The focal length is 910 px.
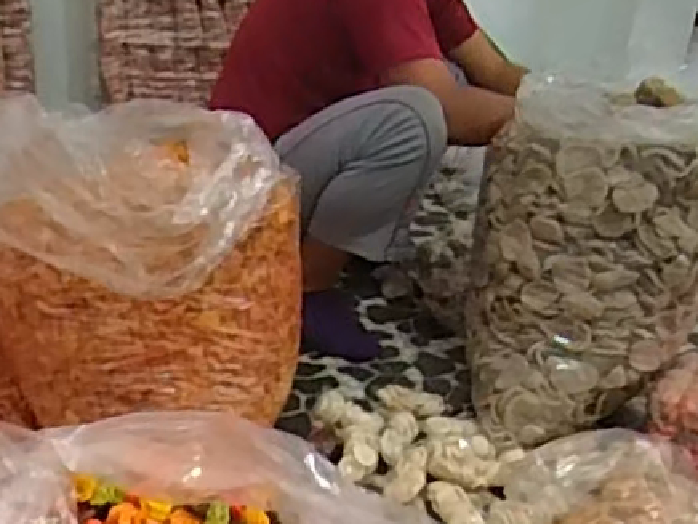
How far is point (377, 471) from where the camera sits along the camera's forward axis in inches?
48.65

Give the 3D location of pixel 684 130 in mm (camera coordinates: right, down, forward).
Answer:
(416, -163, 1125)

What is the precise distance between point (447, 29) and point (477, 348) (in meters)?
0.614

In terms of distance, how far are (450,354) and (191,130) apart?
63.6 centimetres

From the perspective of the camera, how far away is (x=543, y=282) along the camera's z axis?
1267 millimetres

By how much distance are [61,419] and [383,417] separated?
45.7 centimetres

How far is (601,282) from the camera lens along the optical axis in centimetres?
124.1

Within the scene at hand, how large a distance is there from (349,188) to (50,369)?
519 mm

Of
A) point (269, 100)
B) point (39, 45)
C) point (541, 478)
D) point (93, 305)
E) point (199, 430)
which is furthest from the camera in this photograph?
point (39, 45)

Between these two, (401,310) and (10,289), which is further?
(401,310)

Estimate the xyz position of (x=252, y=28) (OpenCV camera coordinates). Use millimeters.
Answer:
(-154, -372, 1474)

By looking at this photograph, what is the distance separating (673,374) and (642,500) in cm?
26.4

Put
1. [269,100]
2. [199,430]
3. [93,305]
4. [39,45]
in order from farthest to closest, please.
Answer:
[39,45] > [269,100] > [93,305] > [199,430]

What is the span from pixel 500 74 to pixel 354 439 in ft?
2.405

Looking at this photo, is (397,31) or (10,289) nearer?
(10,289)

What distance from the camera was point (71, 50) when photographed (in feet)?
6.188

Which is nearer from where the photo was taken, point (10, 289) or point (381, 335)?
point (10, 289)

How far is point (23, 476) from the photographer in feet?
2.016

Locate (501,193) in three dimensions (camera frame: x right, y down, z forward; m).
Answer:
(0.222, -0.100, 1.325)

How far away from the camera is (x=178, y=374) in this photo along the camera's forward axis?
42.12 inches

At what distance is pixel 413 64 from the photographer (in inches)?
55.75

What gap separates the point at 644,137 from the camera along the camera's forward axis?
1.176 metres

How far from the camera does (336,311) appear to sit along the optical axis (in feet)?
5.366
